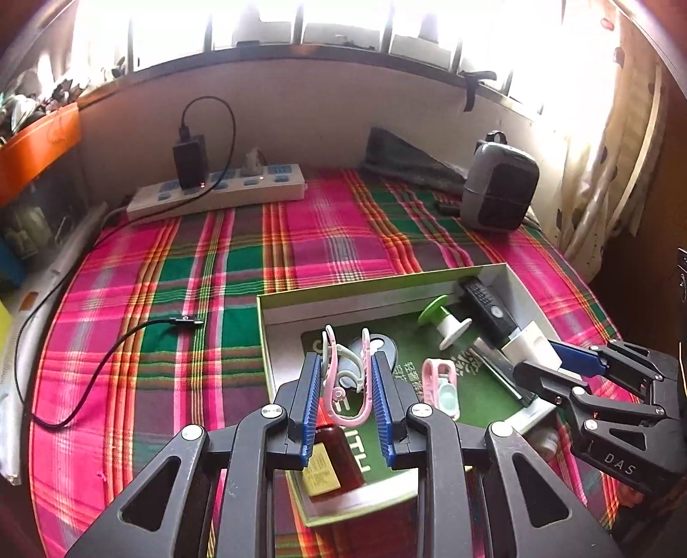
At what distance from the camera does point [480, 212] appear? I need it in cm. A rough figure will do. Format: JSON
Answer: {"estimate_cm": 31}
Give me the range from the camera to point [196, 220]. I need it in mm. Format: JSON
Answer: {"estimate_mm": 291}
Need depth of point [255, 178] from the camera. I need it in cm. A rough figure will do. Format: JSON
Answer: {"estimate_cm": 32}
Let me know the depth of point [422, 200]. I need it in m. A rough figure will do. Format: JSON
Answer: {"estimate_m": 0.38}
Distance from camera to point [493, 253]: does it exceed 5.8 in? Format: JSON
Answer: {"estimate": true}
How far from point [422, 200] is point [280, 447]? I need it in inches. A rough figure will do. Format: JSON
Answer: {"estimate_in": 16}
